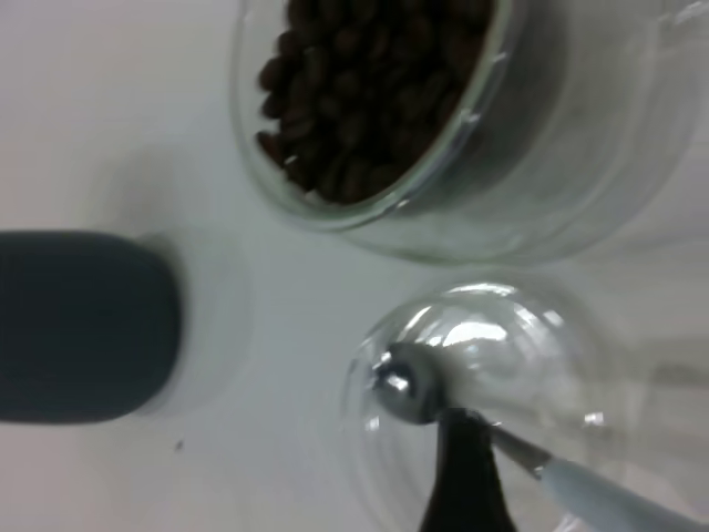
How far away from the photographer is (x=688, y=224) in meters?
0.172

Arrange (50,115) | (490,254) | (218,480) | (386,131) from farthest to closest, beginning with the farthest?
(50,115) > (218,480) > (490,254) > (386,131)

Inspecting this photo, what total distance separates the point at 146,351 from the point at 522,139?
0.202 m

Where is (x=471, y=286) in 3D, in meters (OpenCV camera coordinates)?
(0.040, 0.005, 0.217)

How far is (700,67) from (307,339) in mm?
165

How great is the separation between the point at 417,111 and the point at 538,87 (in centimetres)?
7.0

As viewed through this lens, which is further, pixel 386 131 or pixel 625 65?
pixel 625 65

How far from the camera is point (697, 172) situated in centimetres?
17.1

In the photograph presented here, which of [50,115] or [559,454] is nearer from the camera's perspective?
[559,454]

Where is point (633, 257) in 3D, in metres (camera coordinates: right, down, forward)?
(0.076, -0.004, 0.181)

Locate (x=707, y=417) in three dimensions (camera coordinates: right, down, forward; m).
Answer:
(0.087, 0.035, 0.165)

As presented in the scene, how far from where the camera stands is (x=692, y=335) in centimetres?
16.9

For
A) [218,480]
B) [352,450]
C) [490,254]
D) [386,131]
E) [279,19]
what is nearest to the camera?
[386,131]

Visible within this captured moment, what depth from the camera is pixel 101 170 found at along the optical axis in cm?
41.1

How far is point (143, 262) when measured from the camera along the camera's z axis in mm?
331

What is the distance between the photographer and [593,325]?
0.188 m

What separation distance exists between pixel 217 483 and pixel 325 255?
12.0 cm

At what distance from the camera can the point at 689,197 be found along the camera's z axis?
172 mm

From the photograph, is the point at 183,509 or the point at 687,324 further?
the point at 183,509

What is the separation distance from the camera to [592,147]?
191 mm

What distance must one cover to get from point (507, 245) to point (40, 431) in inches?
14.23

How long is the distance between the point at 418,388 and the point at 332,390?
4.6cm

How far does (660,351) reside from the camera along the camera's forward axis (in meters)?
0.175
